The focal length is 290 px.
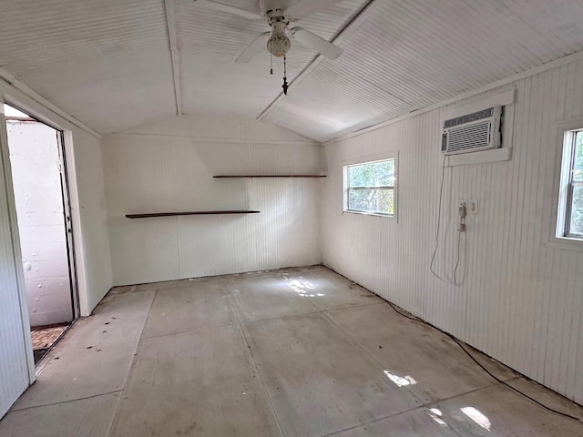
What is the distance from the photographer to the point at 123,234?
4.58 meters

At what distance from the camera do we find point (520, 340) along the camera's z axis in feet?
7.55

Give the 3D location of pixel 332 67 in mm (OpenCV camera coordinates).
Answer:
(401, -1458, 2814)

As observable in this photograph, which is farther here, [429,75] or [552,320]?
[429,75]

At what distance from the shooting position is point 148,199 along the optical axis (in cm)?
466

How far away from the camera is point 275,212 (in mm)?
5340

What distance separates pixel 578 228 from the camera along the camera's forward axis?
1.99m

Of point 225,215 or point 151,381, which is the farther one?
point 225,215

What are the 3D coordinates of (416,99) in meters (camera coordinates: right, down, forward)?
(1.28, -1.21, 2.97)

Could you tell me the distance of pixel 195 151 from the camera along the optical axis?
485 cm

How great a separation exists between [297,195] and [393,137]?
227cm

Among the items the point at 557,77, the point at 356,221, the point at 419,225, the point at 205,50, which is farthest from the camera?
the point at 356,221

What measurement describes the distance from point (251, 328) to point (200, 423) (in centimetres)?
131

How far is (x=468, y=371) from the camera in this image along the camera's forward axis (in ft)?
7.68

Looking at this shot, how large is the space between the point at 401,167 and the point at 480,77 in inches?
50.3

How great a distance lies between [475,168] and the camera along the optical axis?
8.46 ft

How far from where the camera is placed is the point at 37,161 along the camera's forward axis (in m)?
3.49

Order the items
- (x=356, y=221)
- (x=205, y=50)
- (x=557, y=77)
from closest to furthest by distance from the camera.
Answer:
(x=557, y=77)
(x=205, y=50)
(x=356, y=221)

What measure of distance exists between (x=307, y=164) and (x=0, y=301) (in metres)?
4.47

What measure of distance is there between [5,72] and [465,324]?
4253mm

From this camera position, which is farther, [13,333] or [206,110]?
[206,110]

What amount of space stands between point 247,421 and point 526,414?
1809 mm

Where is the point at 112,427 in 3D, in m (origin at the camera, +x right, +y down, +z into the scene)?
(-1.13, 1.31, 1.83)
